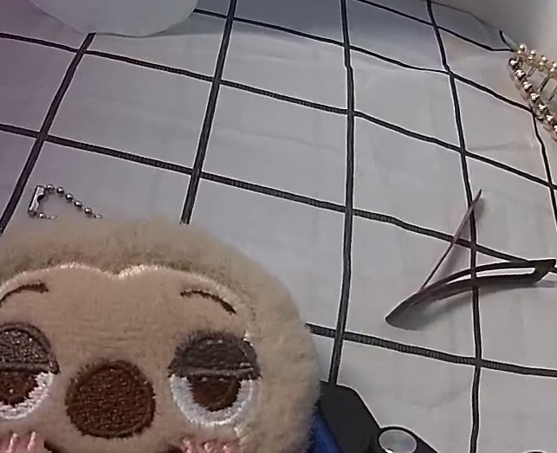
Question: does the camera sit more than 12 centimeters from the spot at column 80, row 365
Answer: no

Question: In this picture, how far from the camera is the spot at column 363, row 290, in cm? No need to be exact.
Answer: roughly 15 centimeters

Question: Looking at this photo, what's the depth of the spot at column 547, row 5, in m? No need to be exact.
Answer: roughly 0.21 meters

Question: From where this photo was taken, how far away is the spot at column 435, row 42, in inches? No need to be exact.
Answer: roughly 9 inches

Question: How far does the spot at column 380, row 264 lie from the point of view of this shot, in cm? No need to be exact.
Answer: roughly 16 centimeters

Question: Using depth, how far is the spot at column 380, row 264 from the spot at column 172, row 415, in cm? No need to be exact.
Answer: roughly 9 centimeters

